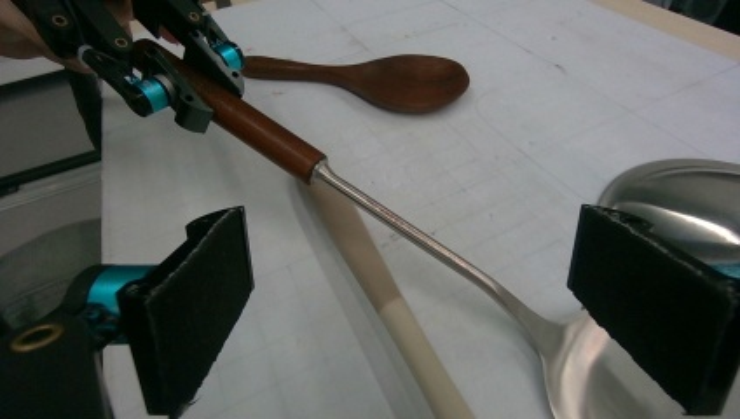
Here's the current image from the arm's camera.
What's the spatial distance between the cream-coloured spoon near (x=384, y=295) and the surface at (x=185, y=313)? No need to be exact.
121 mm
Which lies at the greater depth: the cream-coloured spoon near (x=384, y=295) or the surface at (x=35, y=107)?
The surface at (x=35, y=107)
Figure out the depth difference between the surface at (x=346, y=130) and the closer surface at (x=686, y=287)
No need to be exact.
229 mm
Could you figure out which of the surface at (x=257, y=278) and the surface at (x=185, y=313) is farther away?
The surface at (x=257, y=278)
